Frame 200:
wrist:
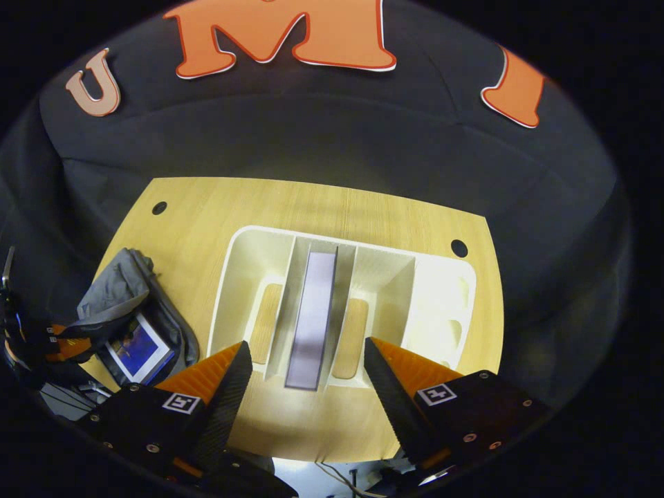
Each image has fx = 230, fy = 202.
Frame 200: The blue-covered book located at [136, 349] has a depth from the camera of 269 millimeters.
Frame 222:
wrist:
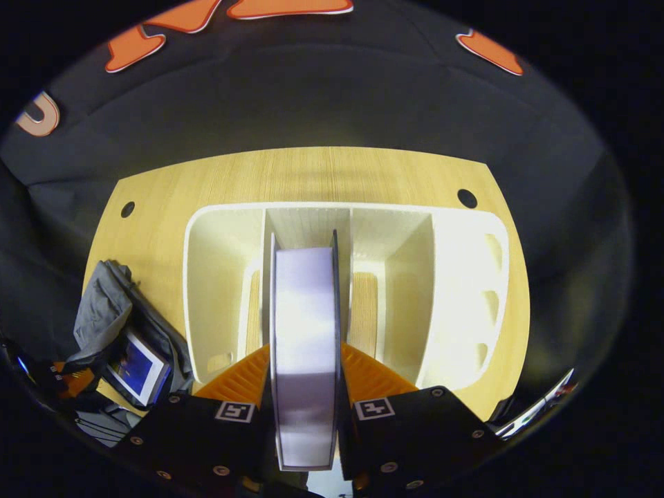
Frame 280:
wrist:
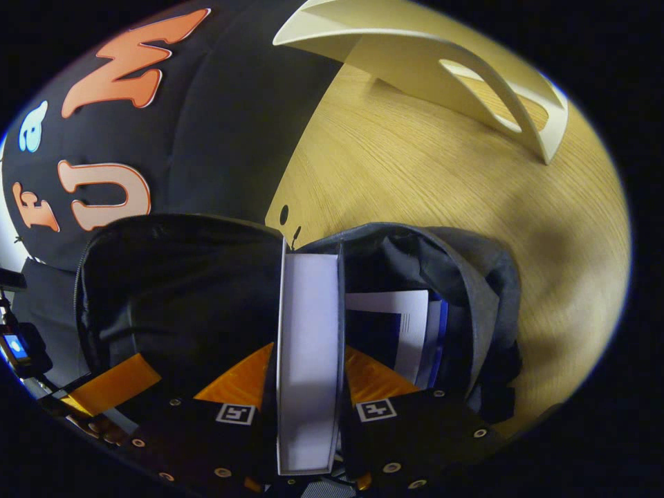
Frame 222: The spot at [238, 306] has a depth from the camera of 317 millimeters.
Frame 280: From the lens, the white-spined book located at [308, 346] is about 104 millimeters away.
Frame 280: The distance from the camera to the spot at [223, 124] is 361 millimeters.
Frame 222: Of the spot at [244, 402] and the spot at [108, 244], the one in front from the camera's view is the spot at [244, 402].
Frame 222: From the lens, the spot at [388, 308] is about 320 millimeters away.
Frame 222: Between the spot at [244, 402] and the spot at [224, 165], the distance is 517 millimeters.
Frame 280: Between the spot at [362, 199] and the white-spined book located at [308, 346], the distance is 209 millimeters.
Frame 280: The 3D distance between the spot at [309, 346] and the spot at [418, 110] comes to 265 millimeters.
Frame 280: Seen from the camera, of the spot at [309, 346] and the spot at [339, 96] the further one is the spot at [339, 96].
